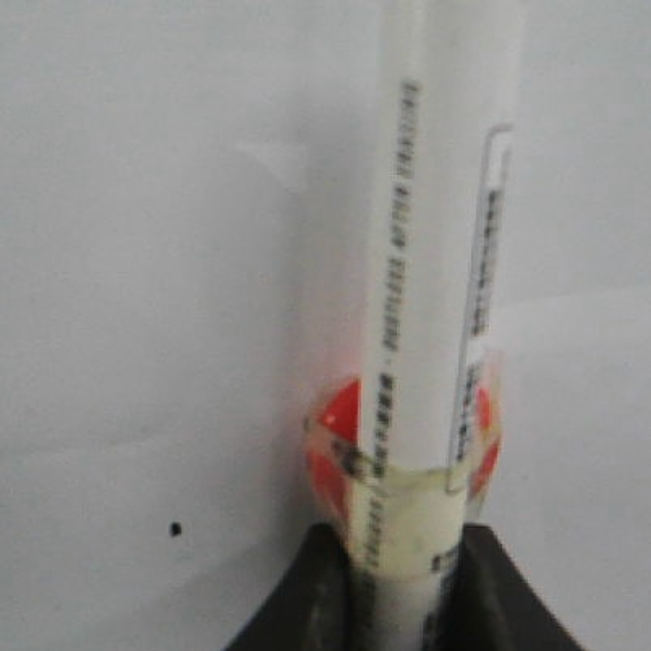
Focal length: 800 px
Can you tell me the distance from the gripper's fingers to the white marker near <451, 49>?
The fingertips are 2.9 in from the white marker near <451, 49>.

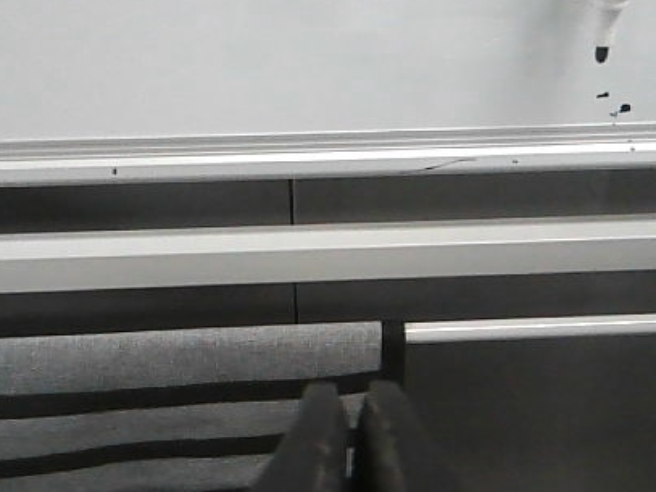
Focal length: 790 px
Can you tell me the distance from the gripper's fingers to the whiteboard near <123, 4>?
The fingertips are 8.8 in from the whiteboard near <123, 4>.

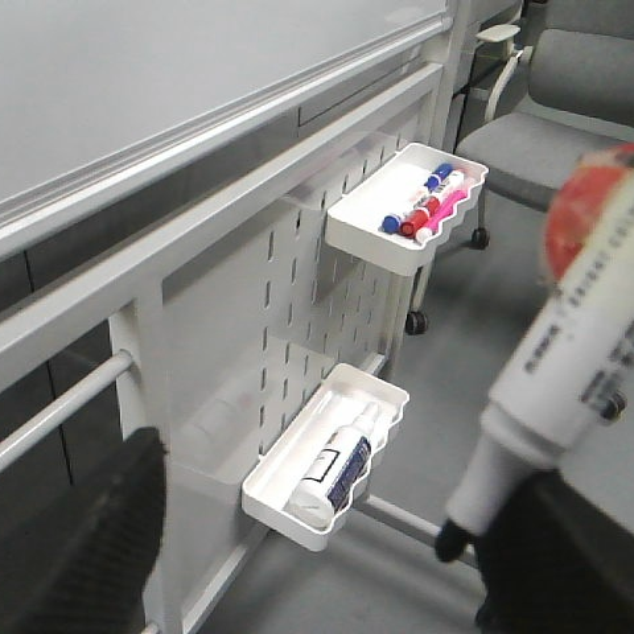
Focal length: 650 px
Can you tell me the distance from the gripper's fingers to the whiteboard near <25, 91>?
The fingertips are 7.2 in from the whiteboard near <25, 91>.

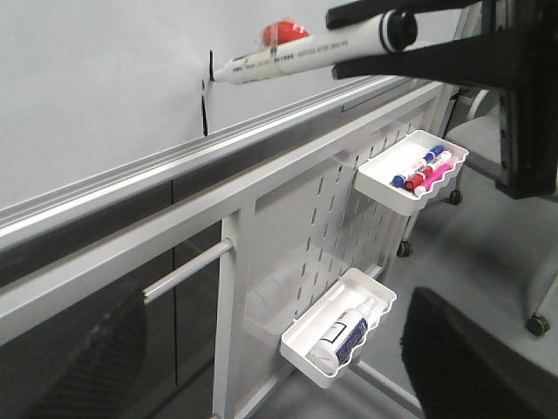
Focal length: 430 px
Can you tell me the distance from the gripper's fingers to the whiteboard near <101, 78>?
The fingertips are 6.1 in from the whiteboard near <101, 78>.

